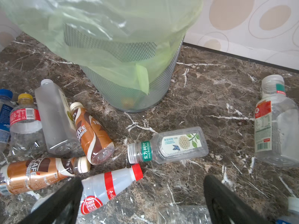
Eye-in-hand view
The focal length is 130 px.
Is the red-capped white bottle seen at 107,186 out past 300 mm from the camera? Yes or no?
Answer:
No.
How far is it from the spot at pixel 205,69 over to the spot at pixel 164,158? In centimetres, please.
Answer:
30
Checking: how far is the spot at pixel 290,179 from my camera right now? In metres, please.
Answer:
0.29
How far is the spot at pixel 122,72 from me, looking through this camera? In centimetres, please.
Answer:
18
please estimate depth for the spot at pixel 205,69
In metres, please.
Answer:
0.40
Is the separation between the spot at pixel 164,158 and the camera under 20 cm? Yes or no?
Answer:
No.
